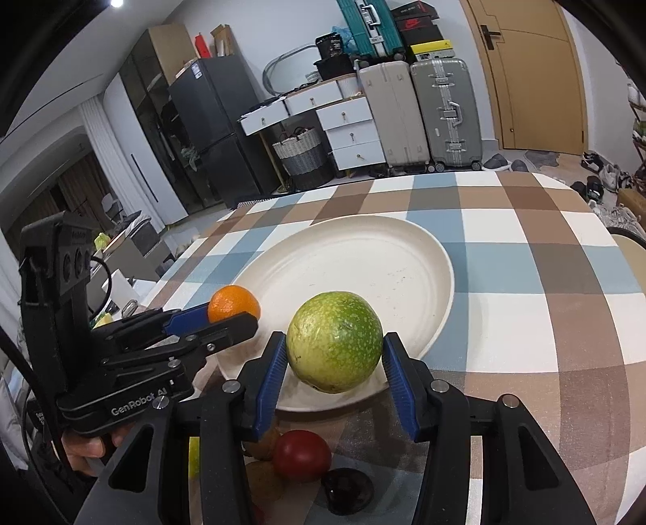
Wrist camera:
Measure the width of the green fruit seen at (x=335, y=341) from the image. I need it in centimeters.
4.3 centimeters
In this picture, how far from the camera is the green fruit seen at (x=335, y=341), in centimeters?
9.7 centimeters
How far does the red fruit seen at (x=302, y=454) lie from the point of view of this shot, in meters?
0.099 meters
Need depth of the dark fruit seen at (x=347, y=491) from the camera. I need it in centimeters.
8.3 centimeters
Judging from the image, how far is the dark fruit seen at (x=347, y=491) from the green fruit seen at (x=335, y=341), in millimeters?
74 millimeters
